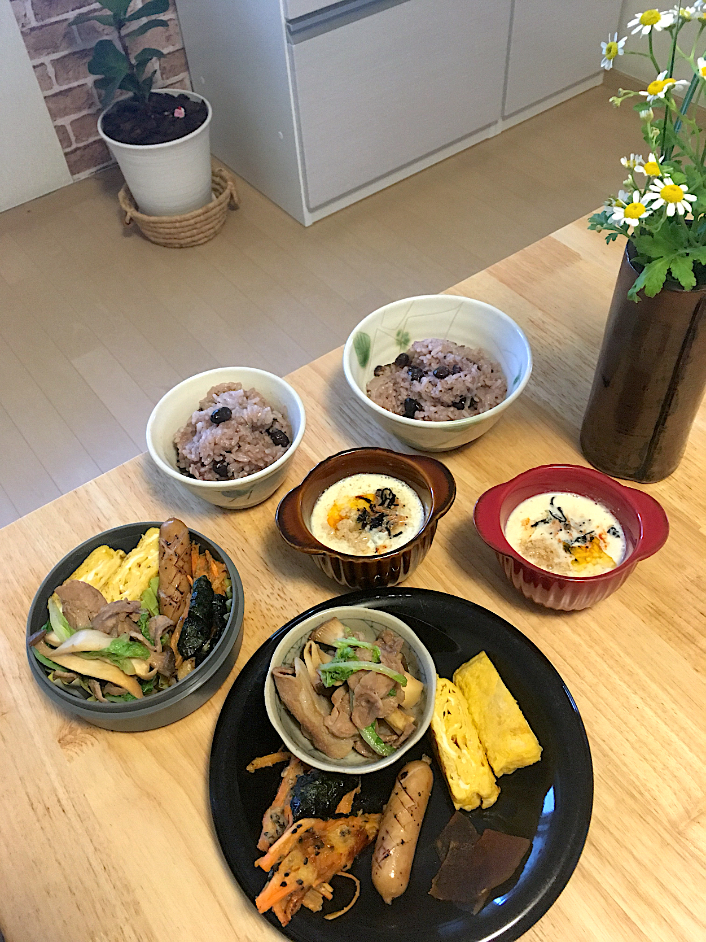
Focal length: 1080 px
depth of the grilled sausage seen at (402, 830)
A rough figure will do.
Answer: 66 cm
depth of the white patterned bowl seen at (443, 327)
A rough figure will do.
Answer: 90 cm
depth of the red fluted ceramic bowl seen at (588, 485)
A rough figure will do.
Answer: 78 cm
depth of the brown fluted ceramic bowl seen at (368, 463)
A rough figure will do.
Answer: 80 cm
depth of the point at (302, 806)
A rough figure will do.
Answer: 67 cm
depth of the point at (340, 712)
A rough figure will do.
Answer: 69 cm
